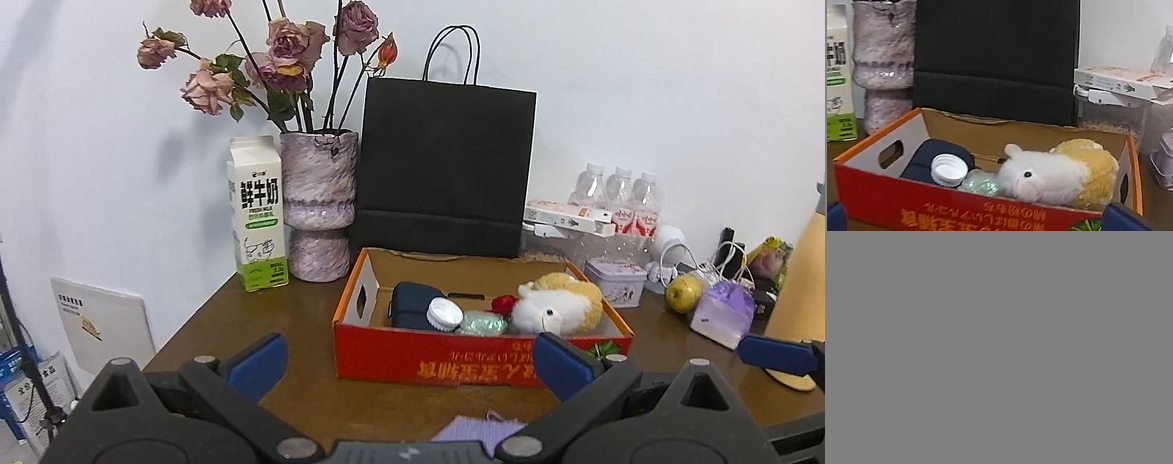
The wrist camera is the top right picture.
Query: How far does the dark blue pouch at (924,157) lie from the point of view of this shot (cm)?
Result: Roughly 48 cm
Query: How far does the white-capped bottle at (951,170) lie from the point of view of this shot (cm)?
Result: Roughly 44 cm
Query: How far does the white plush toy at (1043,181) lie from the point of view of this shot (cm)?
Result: Roughly 35 cm
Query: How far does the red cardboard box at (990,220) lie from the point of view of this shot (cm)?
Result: Roughly 37 cm
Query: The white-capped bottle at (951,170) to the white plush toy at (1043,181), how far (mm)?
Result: Roughly 126 mm
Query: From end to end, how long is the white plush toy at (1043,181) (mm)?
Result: Roughly 81 mm
